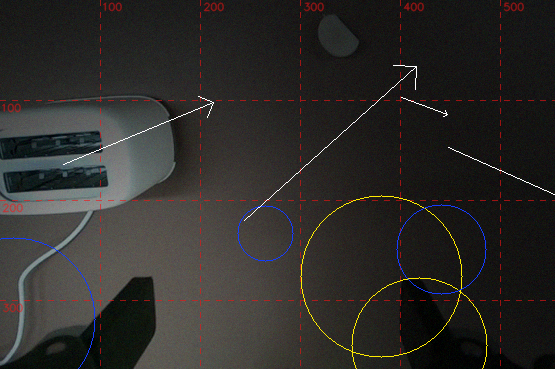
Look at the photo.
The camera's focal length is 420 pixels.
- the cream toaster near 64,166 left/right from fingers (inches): left: 11.1
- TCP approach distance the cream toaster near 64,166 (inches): 13.5
